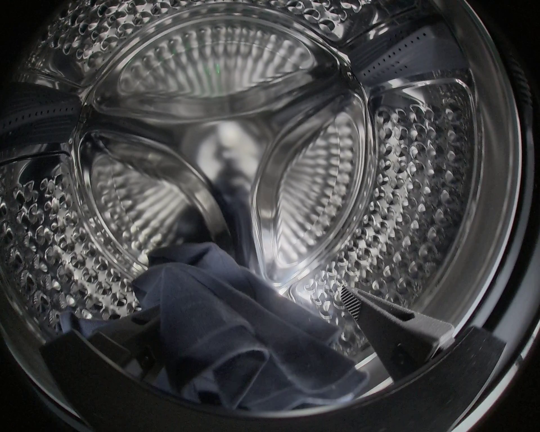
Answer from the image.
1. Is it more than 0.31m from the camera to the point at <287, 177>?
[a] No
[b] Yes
[a]
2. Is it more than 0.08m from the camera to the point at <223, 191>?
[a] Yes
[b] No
[a]
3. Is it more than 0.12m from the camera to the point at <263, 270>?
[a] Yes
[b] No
[a]
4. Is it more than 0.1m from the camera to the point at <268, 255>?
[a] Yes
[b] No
[a]
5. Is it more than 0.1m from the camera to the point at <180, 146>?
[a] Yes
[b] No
[a]
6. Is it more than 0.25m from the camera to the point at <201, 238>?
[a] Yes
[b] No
[b]
